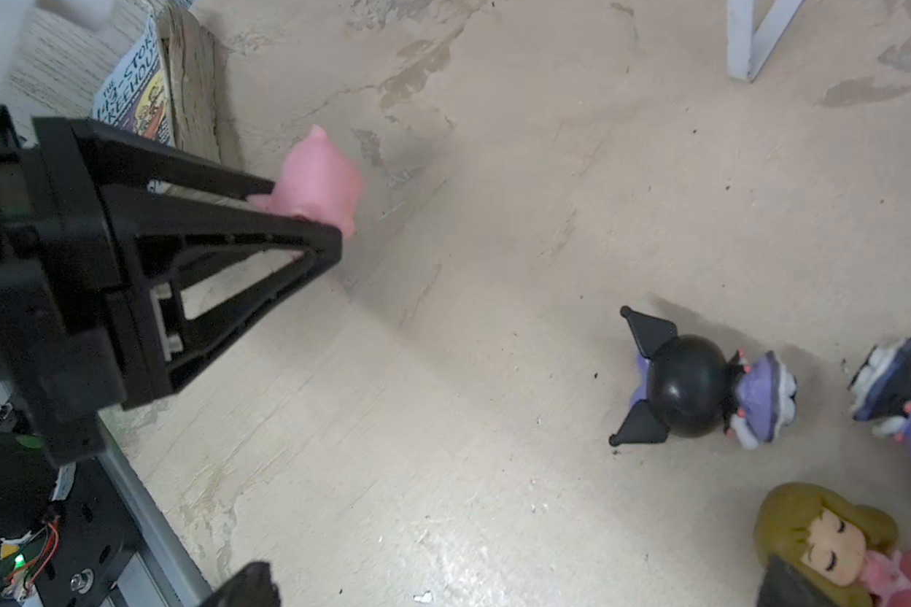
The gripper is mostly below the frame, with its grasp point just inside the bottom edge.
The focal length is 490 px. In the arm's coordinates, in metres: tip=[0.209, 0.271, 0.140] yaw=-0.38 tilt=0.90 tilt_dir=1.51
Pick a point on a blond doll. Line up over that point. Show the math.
Blond doll: pixel (841, 551)
Spot straight below the gripper: (625, 554)
Error right in the picture: about 0.073 m
Error up in the picture: about 0.003 m
Picture right, in the arm's axes = (cos(yaw), sin(yaw)) = (cos(-0.38), sin(-0.38)) = (0.929, -0.371)
Picture up, in the arm's axes = (-sin(yaw), cos(yaw)) = (0.371, 0.929)
Move = error right * picture right + error up * picture up = 0.073 * (0.929, -0.371) + 0.003 * (0.371, 0.929) = (0.069, -0.024) m
Goal = tip + move = (0.209, 0.271) + (0.069, -0.024) = (0.278, 0.247) m
Distance to move = sqrt(0.069^2 + (-0.024)^2) = 0.073 m
Lined up before the move (within 0.02 m)? 0.073 >= 0.02, so no
